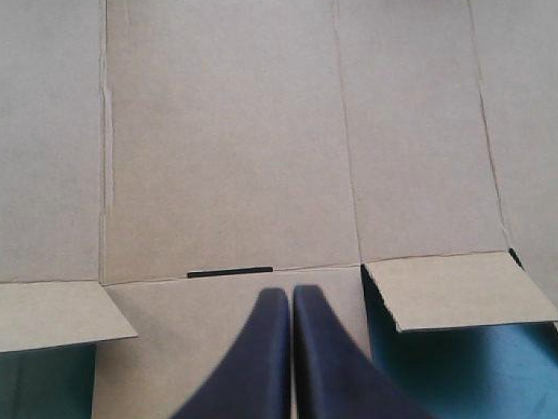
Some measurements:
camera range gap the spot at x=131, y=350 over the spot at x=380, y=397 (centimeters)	28.8
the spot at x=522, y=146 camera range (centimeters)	43.4
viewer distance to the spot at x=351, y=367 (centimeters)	8.4
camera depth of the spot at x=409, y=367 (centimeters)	34.7
